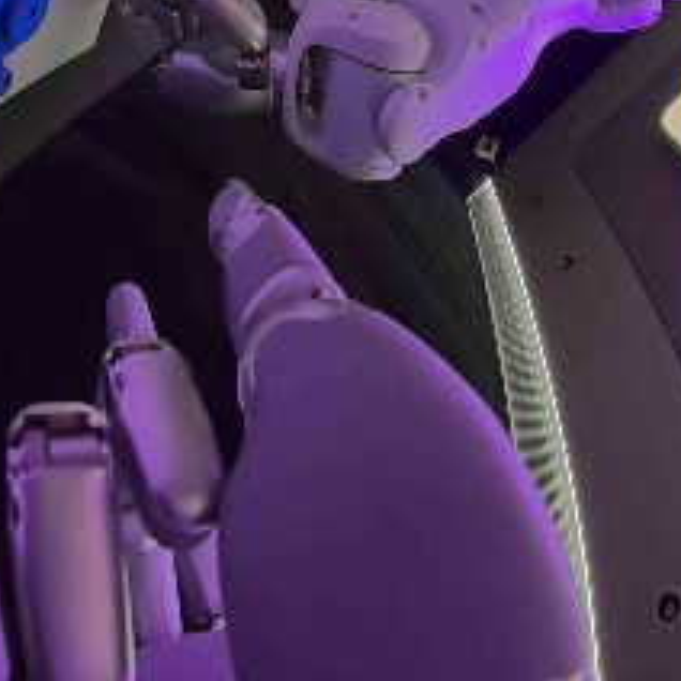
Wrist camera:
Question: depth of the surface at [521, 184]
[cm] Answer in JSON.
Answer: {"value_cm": 257.1}

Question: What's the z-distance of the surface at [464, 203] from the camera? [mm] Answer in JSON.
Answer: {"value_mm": 2998}

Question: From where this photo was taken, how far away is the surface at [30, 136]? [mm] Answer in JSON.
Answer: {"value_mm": 333}

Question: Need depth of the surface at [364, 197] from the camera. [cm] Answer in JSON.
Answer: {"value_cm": 154.4}

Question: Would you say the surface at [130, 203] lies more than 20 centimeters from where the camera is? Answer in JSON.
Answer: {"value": true}

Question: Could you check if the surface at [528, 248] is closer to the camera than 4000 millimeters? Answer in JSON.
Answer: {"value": true}

